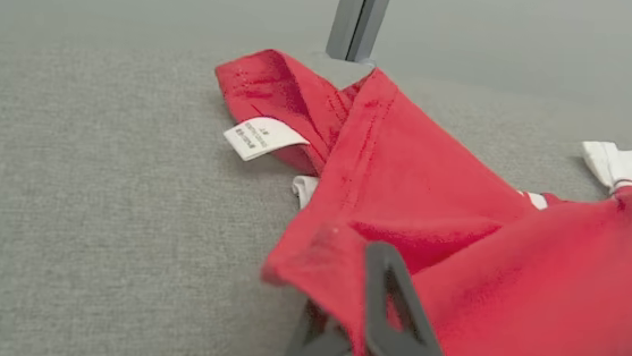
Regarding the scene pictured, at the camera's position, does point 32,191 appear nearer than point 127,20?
Yes

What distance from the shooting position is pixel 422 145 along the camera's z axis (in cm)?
25.4

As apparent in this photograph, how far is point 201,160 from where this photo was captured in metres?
0.260

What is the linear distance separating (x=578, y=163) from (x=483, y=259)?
8.79 inches

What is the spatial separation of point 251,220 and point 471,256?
3.88 inches

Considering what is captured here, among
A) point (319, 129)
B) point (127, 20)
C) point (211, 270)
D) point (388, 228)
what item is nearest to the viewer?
point (388, 228)

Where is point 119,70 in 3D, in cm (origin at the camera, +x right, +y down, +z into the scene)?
(-10.4, -5.7, 31.7)

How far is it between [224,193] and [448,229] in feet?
0.336

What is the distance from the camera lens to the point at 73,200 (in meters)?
0.222

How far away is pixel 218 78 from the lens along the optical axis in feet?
0.991

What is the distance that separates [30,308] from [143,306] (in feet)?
0.108

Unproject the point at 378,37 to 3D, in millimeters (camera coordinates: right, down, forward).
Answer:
(82, -180, 733)

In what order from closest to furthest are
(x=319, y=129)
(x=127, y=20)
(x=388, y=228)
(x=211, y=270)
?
(x=388, y=228), (x=211, y=270), (x=319, y=129), (x=127, y=20)

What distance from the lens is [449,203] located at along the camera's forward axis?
0.727 feet

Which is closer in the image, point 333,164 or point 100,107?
point 333,164

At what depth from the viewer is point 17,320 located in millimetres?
175

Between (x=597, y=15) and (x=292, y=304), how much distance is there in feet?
2.400

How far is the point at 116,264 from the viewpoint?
20.0 centimetres

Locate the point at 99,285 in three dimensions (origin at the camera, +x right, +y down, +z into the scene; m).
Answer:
(-0.072, 0.036, 0.191)

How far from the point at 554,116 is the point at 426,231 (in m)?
0.278

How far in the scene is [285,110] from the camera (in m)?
0.284

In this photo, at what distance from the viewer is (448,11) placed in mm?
723

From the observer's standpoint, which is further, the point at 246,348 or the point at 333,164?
the point at 333,164
